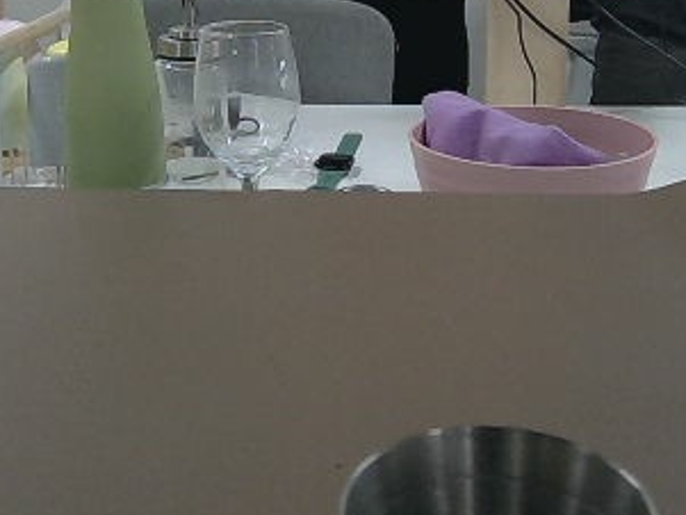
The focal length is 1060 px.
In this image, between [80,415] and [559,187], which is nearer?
[80,415]

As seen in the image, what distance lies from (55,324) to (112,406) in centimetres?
8.7

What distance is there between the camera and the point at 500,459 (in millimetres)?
179

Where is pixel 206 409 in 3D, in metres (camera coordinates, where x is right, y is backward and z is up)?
(-0.054, -0.428, -0.059)

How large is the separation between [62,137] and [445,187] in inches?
11.53

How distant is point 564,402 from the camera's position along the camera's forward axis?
427 mm

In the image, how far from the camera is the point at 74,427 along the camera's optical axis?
1.369 ft

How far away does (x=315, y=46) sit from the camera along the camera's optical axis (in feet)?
4.525

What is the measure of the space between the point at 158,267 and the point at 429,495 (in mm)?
403

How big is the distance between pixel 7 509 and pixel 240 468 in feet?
0.257

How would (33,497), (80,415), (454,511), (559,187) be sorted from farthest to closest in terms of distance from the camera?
(559,187), (80,415), (33,497), (454,511)

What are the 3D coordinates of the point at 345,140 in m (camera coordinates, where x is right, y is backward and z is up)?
(0.003, -1.193, 0.133)

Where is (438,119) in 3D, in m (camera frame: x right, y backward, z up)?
(0.079, -0.862, 0.113)

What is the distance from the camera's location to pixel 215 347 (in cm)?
47.9

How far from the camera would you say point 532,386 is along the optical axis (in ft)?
1.442

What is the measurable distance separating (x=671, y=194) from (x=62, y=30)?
0.579 meters

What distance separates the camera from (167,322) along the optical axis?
502mm

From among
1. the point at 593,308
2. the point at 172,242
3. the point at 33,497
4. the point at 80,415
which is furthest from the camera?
the point at 172,242

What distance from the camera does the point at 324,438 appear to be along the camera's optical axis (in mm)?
406

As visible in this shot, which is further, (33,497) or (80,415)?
(80,415)

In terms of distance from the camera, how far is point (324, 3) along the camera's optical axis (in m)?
1.375

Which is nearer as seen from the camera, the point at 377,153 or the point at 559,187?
the point at 559,187

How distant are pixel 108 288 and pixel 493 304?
0.192m
